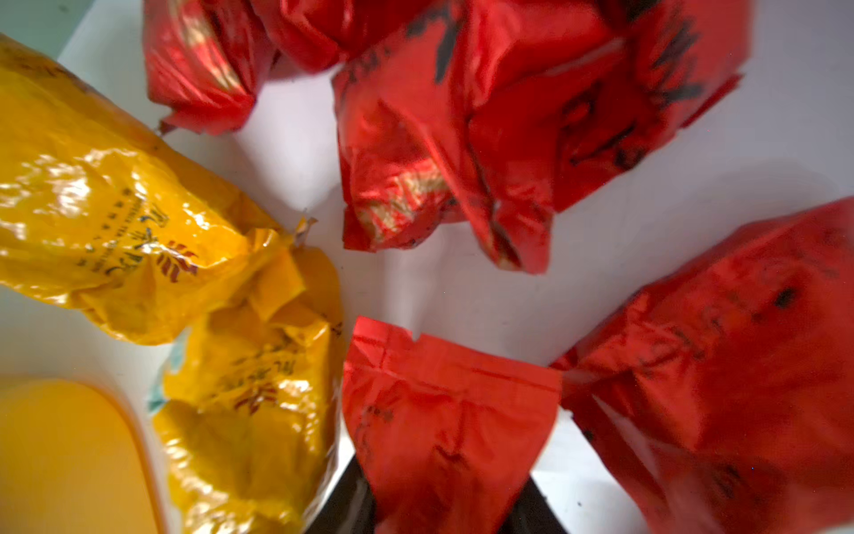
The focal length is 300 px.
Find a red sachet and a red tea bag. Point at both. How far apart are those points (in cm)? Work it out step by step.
Red sachet: pixel (490, 416), depth ≈ 6.2 cm
Red tea bag: pixel (209, 49), depth ≈ 7.4 cm
Offset across the image ≈ 10.4 cm
Depth offset = 7.4 - 6.2 = 1.2 cm
Distance = sqrt(offset across the image^2 + depth offset^2) = sqrt(10.4^2 + 1.2^2) = 10.5 cm
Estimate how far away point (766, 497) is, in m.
0.061
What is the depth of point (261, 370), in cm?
8.8
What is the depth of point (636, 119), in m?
0.062
